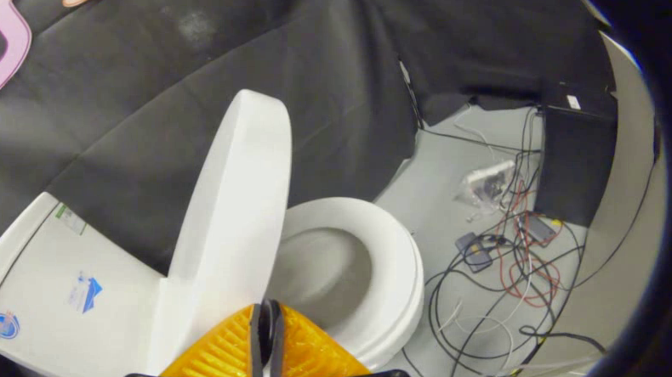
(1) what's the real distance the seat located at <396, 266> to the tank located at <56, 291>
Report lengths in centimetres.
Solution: About 44.9 cm apart.
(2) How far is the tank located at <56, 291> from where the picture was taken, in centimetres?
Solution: I'd say 20.4 cm.
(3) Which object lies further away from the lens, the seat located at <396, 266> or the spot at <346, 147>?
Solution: Probably the spot at <346, 147>.
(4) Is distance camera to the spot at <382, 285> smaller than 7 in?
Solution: no
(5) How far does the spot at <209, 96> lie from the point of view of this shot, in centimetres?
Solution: About 58.4 cm from the camera.
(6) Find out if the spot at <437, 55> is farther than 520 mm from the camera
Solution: yes
